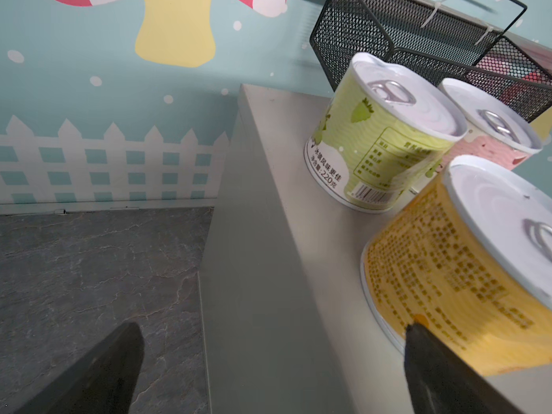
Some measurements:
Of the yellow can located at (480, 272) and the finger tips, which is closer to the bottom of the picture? The finger tips are nearer the bottom of the picture than the yellow can located at (480, 272).
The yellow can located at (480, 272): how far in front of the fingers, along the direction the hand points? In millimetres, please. 7 millimetres more.
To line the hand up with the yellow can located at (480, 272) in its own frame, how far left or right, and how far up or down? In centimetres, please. It's 7.3 centimetres right and 2.3 centimetres up.
